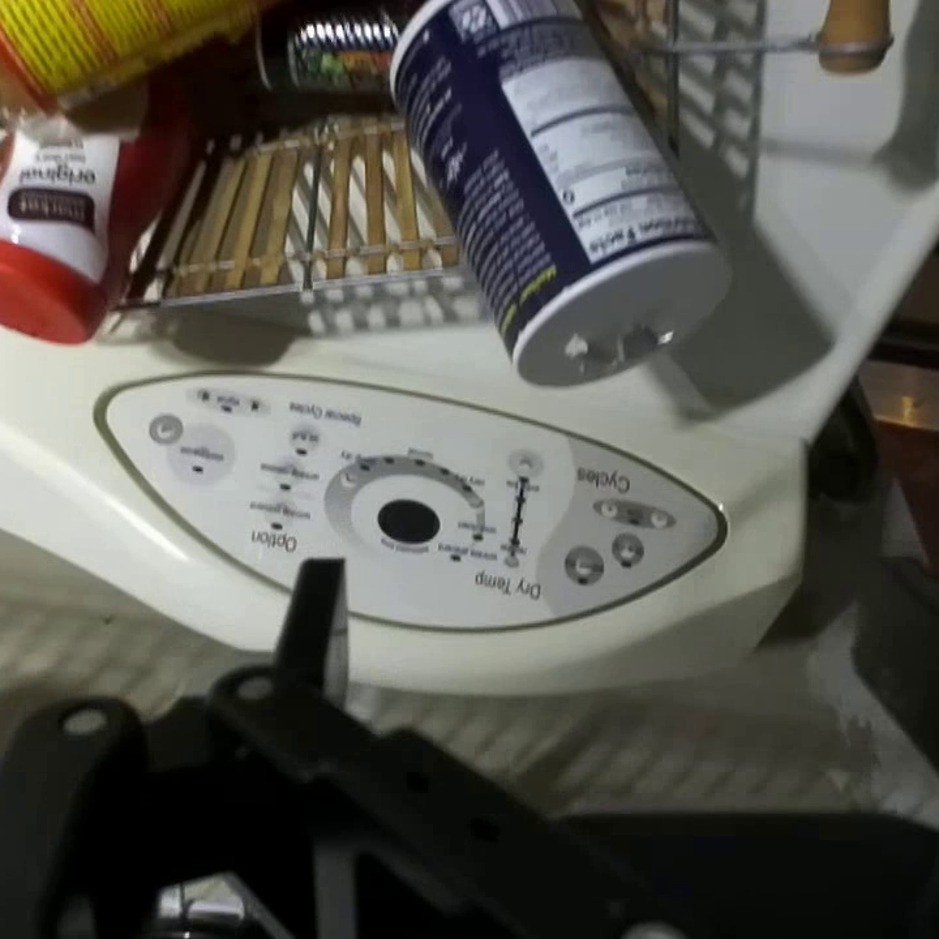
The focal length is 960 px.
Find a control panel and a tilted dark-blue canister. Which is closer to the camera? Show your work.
Control panel: pixel (410, 501), depth ≈ 53.6 cm
Tilted dark-blue canister: pixel (557, 175), depth ≈ 32.5 cm
Comparison: 32.5 < 53.6
Answer: tilted dark-blue canister
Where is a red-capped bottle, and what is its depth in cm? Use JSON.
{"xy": [61, 215], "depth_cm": 39.0}
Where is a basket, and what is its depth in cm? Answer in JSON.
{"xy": [317, 209], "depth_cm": 43.8}
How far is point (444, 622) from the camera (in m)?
0.52
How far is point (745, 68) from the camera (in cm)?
45.0
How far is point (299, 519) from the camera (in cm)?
52.5
